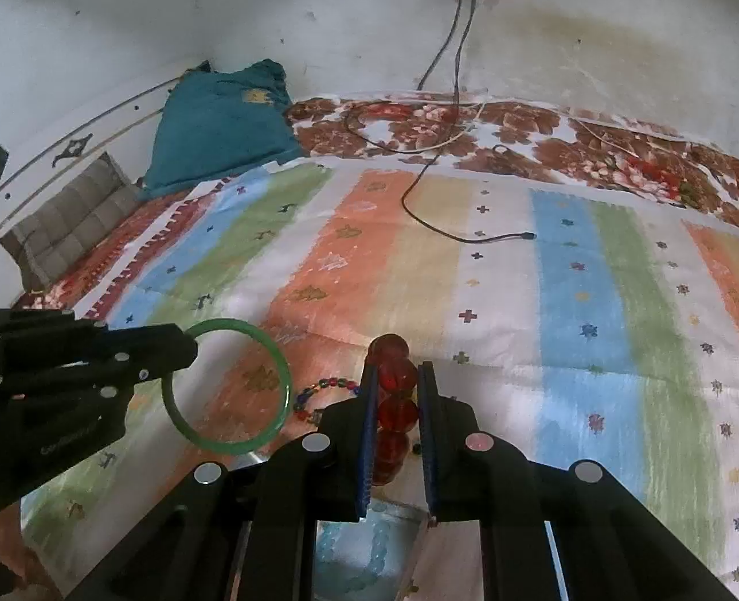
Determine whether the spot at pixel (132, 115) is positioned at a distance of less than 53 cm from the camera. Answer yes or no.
No
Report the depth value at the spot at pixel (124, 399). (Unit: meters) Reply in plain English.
The spot at pixel (124, 399) appears at a camera distance of 0.106 m.
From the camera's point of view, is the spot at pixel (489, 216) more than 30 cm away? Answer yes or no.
Yes
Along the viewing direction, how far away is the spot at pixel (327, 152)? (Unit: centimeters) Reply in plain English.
Measured from the camera, the spot at pixel (327, 152) is 78.0 cm away.
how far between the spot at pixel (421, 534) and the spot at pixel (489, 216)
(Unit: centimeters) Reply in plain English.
The distance separating the spot at pixel (421, 534) and the spot at pixel (489, 216) is roughly 45.6 cm.
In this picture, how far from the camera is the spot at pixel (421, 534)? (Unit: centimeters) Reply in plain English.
The spot at pixel (421, 534) appears at a camera distance of 22.6 cm.
